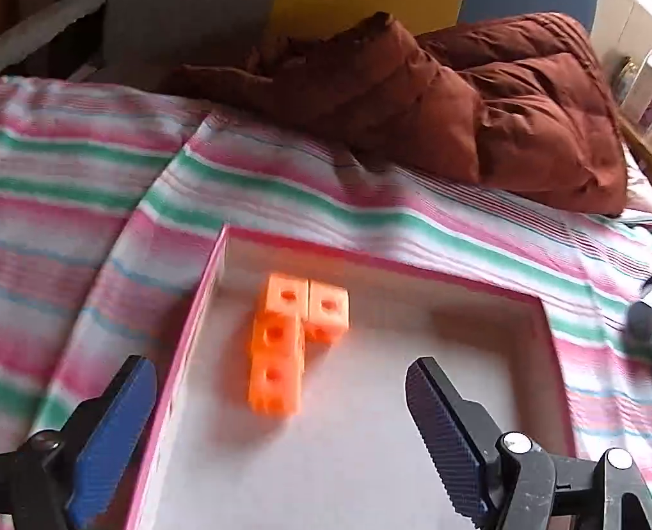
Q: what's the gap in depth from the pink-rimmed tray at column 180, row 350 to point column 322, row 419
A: 0.9 inches
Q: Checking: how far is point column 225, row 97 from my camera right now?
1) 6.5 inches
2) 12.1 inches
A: 2
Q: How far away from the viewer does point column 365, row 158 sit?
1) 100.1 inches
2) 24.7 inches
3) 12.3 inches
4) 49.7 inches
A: 3
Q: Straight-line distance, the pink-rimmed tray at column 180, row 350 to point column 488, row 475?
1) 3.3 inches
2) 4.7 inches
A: 2
